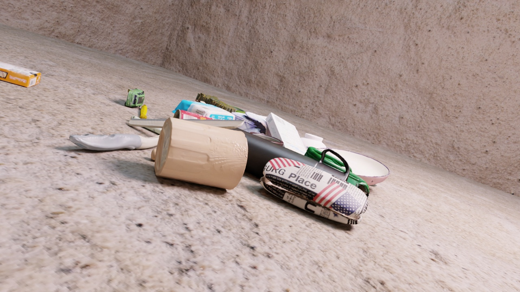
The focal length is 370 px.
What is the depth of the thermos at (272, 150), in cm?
64.7
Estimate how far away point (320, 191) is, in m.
0.517
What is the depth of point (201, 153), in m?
0.479
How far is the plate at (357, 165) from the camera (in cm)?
89.2
